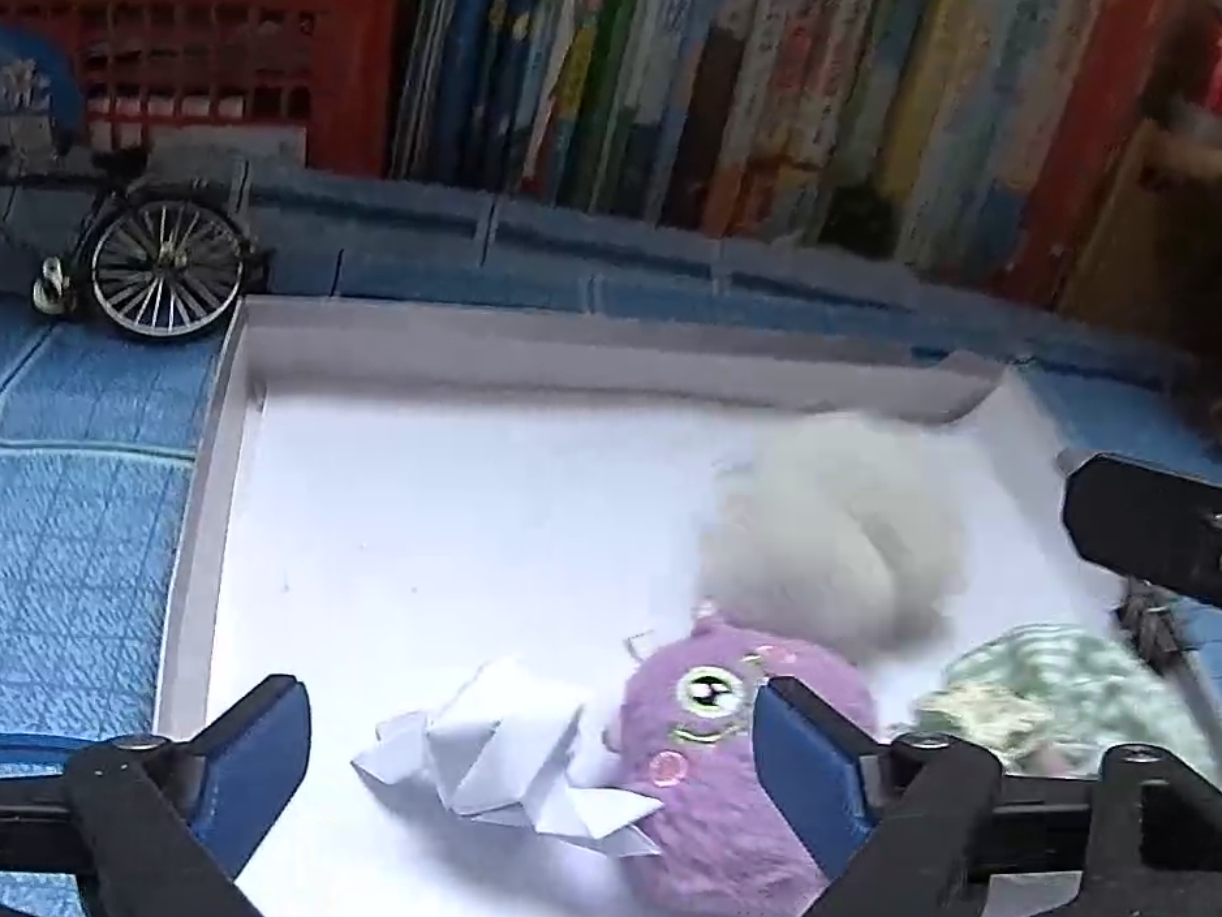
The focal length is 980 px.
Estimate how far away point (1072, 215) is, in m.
0.464
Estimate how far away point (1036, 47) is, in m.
0.423
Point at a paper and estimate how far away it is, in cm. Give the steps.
Pixel: (504, 750)
Edge pixels: (497, 823), (559, 682)
Span in the image = √((559 - 497)² + (823 - 682)²) = 154 px
True span ≈ 3.6 cm
Depth = focal length · true span / span in the image = 980 · 3.6 / 154 = 22.9 cm
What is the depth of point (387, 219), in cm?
40.7
